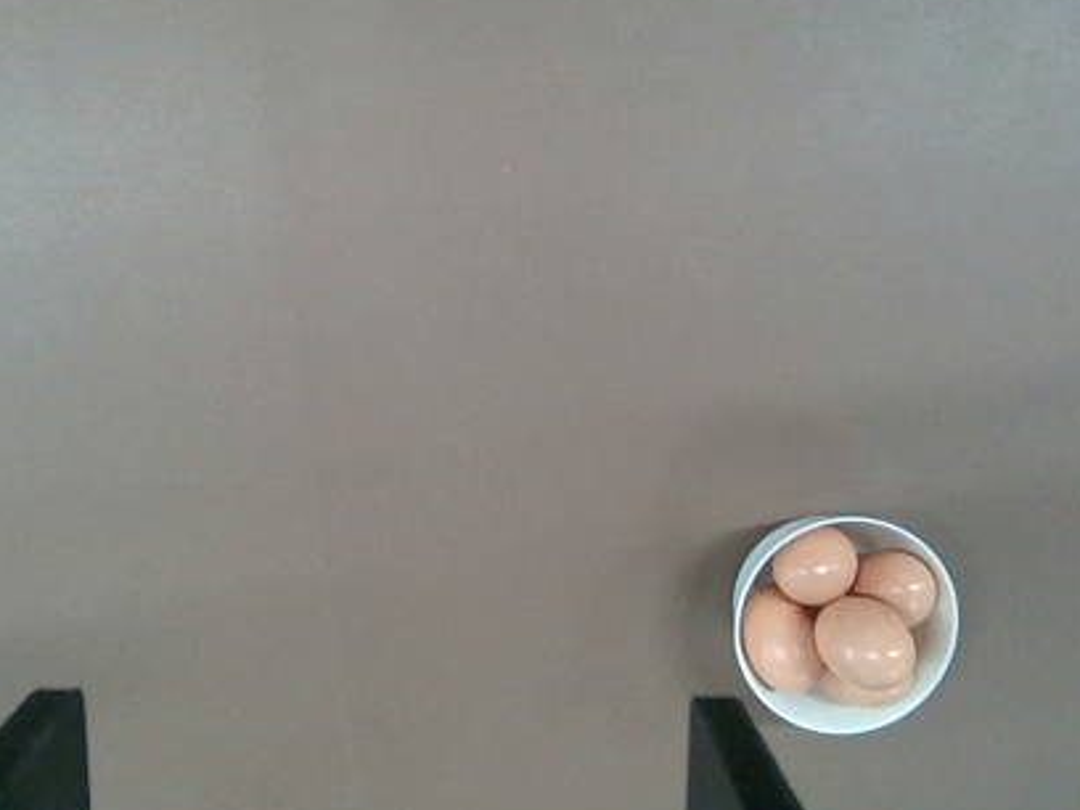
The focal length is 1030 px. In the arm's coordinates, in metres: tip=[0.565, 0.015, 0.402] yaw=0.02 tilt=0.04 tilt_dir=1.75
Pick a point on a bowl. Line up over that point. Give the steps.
Bowl: pixel (808, 710)
Spot straight below the gripper: (442, 396)
Gap right in the image ≈ 0.193 m
Gap up in the image ≈ -0.164 m
Image right, in the arm's axes = (cos(yaw), sin(yaw)) = (cos(0.02), sin(0.02)) = (1.000, 0.020)
Image up, in the arm's axes = (-sin(yaw), cos(yaw)) = (-0.020, 1.000)
Move = gap right × image right + gap up × image up = 0.193 × (1.000, 0.020) + (-0.164) × (-0.020, 1.000) = (0.196, -0.160) m
Target = tip + move = (0.565, 0.015) + (0.196, -0.160) = (0.761, -0.145) m
Distance to move = √(0.196² + (-0.160)²) = 0.253 m
Lined up before moving (within 0.02 m)? 0.253 ≥ 0.02, so no
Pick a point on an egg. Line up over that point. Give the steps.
Egg: pixel (779, 639)
Spot straight below the gripper: (442, 396)
Gap right in the image ≈ 0.177 m
Gap up in the image ≈ -0.125 m
Image right, in the arm's axes = (cos(yaw), sin(yaw)) = (cos(0.02), sin(0.02)) = (1.000, 0.020)
Image up, in the arm's axes = (-sin(yaw), cos(yaw)) = (-0.020, 1.000)
Move = gap right × image right + gap up × image up = 0.177 × (1.000, 0.020) + (-0.125) × (-0.020, 1.000) = (0.179, -0.121) m
Target = tip + move = (0.565, 0.015) + (0.179, -0.121) = (0.744, -0.106) m
Distance to move = √(0.179² + (-0.121)²) = 0.216 m
Lined up before moving (within 0.02 m)? 0.216 ≥ 0.02, so no
